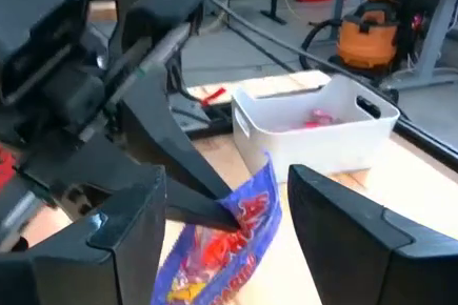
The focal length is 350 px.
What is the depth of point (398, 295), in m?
0.060
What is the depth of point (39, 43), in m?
0.113
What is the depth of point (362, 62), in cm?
281.2
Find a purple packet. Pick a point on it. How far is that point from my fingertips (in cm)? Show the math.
Where the fingertips would meet: at (237, 184), depth ≈ 10.9 cm
Purple packet: at (213, 259), depth ≈ 15.0 cm
Forward = object depth − fingertip depth = 15.0 − 10.9 = 4.1 cm
Right of the fingertips ≈ -0.7 cm
Down from the fingertips ≈ 4.0 cm
Distance = √(forward² + right² + down²) = √(4.1² + (-0.7)² + 4.0²) = 5.8 cm
